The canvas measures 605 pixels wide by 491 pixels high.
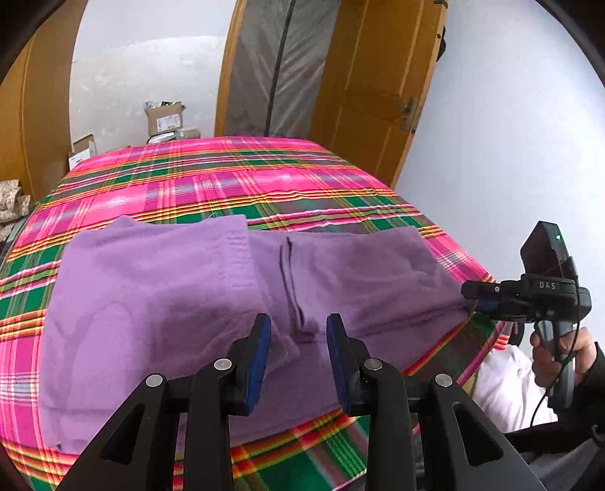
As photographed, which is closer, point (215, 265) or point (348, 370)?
point (348, 370)

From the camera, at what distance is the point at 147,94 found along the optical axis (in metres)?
0.835

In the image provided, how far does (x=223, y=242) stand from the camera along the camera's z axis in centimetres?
19.1

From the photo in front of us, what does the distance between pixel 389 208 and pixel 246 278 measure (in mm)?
335

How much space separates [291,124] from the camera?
167.8cm

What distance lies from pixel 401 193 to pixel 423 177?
157 millimetres

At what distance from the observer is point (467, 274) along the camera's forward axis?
0.981 ft

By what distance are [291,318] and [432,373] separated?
0.138 m

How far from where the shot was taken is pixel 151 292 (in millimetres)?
153

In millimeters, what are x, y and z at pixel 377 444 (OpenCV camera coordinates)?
(19, 46, 42)

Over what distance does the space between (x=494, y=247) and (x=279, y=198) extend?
105.2 cm

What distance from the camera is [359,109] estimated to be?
118.9 centimetres

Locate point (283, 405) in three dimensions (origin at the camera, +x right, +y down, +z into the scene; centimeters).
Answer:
(-1.2, 9.3, 12.7)

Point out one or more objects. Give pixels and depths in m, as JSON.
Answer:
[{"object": "wooden door", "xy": [382, 87], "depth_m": 0.975}, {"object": "purple garment", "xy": [159, 287], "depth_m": 0.157}]

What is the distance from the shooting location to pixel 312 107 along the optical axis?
1.647 metres

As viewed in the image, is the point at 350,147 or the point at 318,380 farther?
the point at 350,147

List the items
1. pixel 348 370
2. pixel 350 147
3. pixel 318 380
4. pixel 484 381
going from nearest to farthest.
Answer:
1. pixel 348 370
2. pixel 318 380
3. pixel 484 381
4. pixel 350 147

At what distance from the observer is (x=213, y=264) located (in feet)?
0.578
